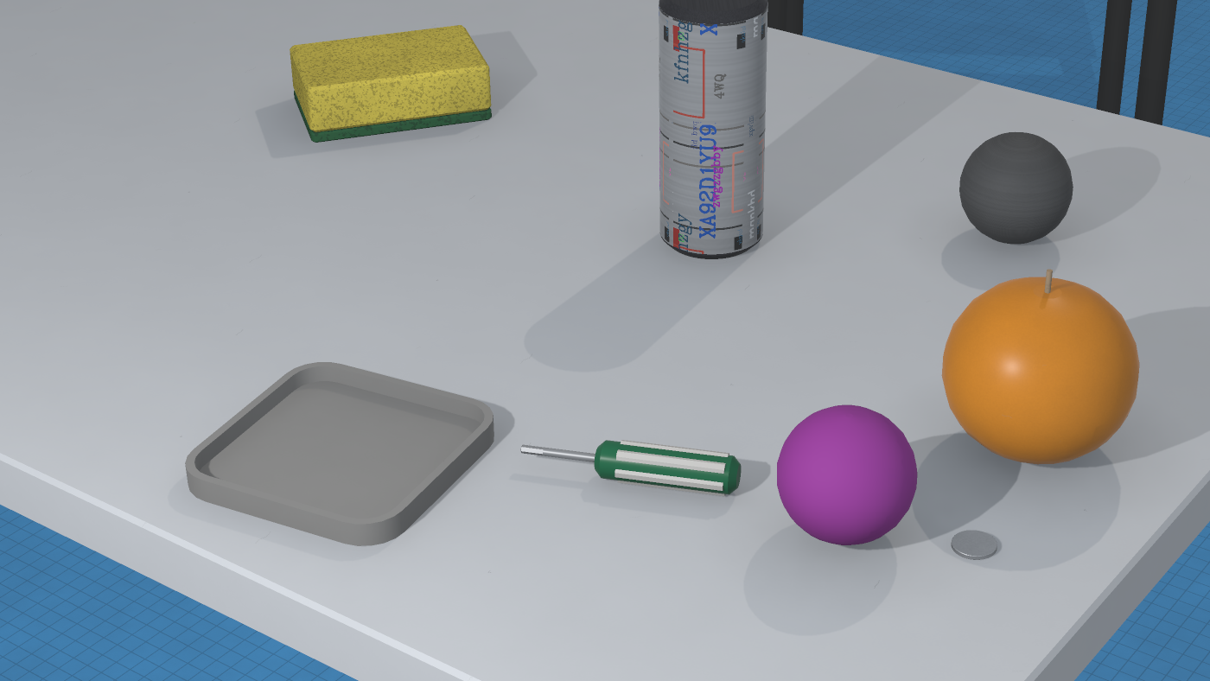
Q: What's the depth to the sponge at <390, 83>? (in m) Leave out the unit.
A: 1.23
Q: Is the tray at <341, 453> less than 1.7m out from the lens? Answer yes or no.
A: yes
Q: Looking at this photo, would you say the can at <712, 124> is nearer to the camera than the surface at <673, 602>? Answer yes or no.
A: no
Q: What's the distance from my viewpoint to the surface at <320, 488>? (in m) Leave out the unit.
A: 0.92
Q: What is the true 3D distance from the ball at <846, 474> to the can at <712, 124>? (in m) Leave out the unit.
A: 0.27
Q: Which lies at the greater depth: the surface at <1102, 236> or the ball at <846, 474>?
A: surface at <1102, 236>
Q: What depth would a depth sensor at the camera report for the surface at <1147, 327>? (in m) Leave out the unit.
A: 1.04
